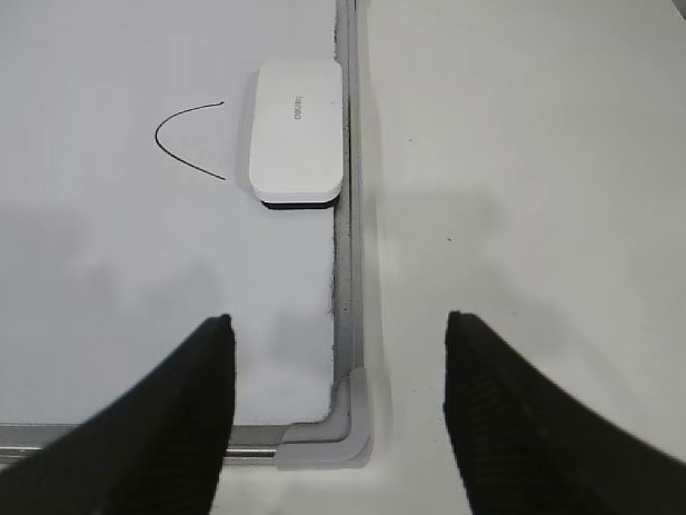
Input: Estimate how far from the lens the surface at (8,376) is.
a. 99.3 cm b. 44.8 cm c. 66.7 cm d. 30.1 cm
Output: d
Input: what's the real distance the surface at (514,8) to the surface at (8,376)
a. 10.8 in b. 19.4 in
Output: b
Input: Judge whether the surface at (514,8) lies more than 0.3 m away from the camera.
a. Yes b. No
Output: a
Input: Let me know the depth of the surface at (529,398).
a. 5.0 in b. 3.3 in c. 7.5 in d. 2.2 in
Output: b
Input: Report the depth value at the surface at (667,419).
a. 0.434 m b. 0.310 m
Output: b
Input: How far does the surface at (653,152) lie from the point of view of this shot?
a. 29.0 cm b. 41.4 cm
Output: b
